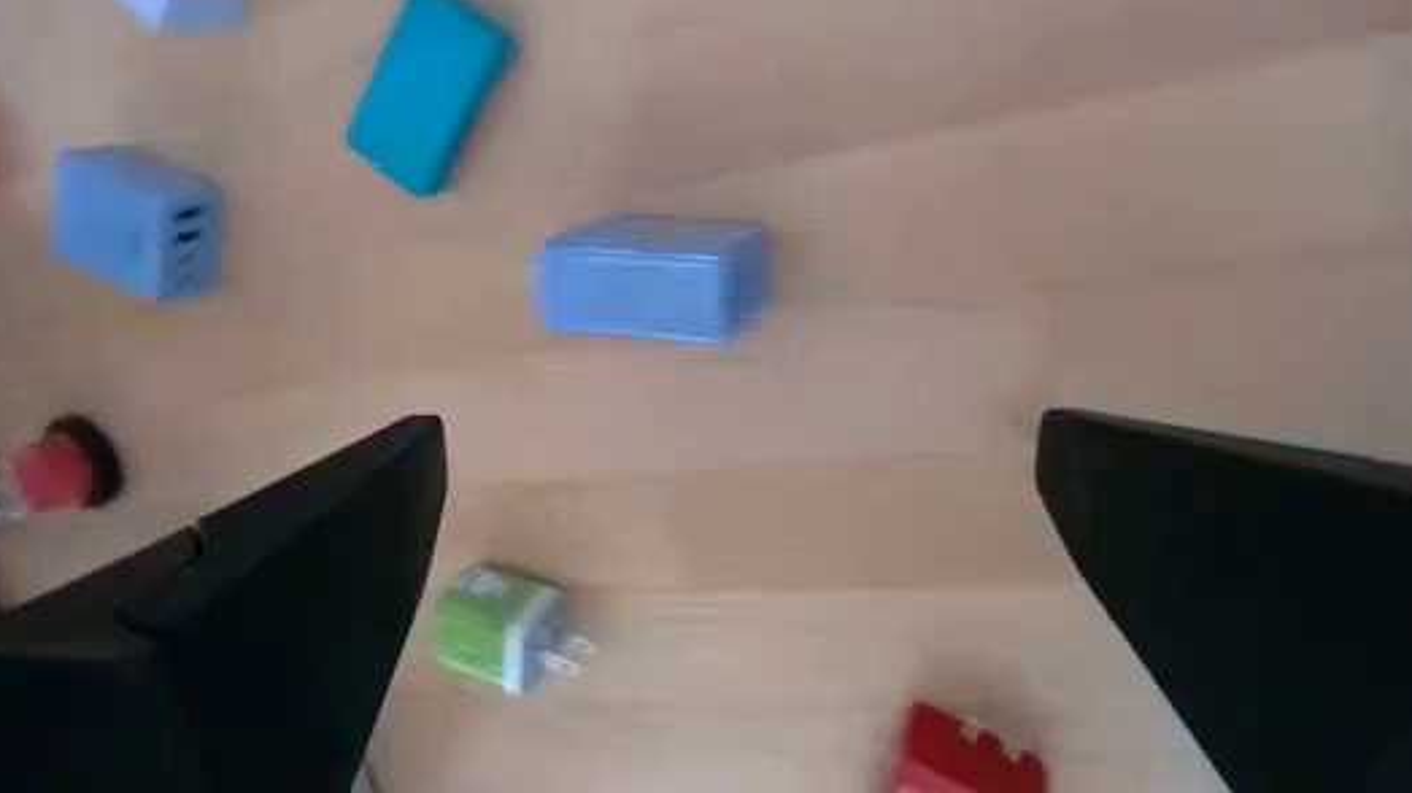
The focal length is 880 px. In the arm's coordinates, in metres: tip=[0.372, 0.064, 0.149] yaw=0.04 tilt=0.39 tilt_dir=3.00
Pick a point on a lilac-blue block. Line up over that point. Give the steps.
Lilac-blue block: at (652, 273)
Where the gripper would land: (918, 219)
Gap right in the picture ≈ -0.063 m
Gap up in the picture ≈ -0.012 m
Picture right, in the arm's axes = (cos(yaw), sin(yaw)) = (cos(0.04), sin(0.04)) = (0.999, 0.040)
Picture up, in the arm's axes = (-sin(yaw), cos(yaw)) = (-0.040, 0.999)
Move = gap right × picture right + gap up × picture up = -0.063 × (0.999, 0.040) + (-0.012) × (-0.040, 0.999) = (-0.062, -0.015) m
New position = tip + move = (0.372, 0.064) + (-0.062, -0.015) = (0.310, 0.049) m
Distance to move = √((-0.062)² + (-0.015)²) = 0.064 m
Lined up before the move (within 0.02 m)? 0.064 ≥ 0.02, so no
